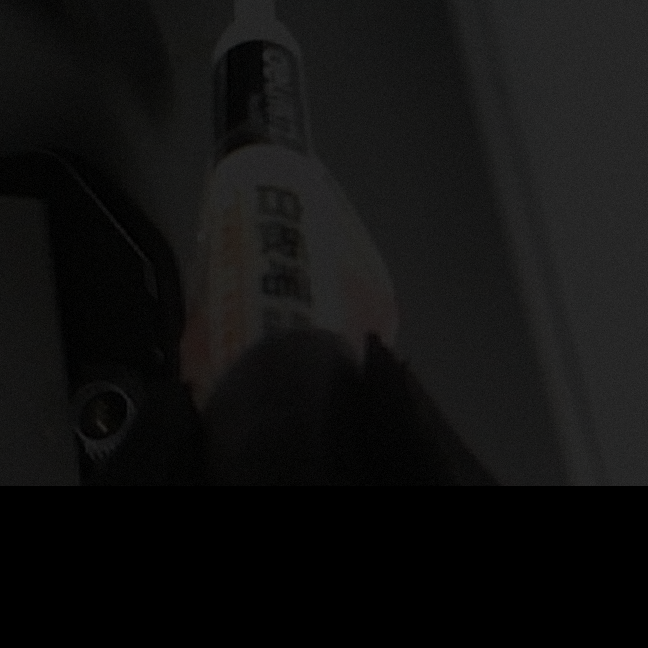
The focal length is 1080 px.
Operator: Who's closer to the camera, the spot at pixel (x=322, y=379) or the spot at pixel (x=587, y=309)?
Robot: the spot at pixel (x=322, y=379)
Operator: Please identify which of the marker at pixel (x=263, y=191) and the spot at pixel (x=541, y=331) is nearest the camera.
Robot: the marker at pixel (x=263, y=191)
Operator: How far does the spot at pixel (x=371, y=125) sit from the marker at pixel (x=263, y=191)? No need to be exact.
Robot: 999 mm
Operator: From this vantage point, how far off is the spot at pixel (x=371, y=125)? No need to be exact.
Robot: 1128 mm
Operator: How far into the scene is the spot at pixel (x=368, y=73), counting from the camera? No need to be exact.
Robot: 1137 mm
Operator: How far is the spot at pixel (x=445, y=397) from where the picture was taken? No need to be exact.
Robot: 1079 mm
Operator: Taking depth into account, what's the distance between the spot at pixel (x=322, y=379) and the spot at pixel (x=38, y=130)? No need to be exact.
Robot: 1069 mm
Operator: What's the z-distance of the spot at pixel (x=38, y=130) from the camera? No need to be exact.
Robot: 1129 mm
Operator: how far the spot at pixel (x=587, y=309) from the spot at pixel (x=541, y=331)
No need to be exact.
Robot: 23 mm
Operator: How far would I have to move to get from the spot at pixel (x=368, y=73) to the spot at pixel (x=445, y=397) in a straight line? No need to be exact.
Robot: 343 mm
